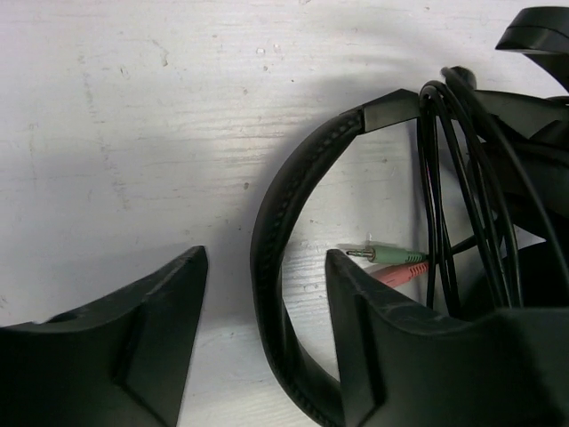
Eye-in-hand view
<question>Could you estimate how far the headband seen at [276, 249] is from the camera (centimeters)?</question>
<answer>13.4 centimeters</answer>
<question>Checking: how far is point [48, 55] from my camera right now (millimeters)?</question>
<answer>134 millimeters</answer>
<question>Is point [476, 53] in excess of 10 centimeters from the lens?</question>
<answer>yes</answer>
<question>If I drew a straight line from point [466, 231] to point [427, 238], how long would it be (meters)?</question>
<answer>0.025 meters</answer>
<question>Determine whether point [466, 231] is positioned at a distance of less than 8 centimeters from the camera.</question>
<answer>no</answer>
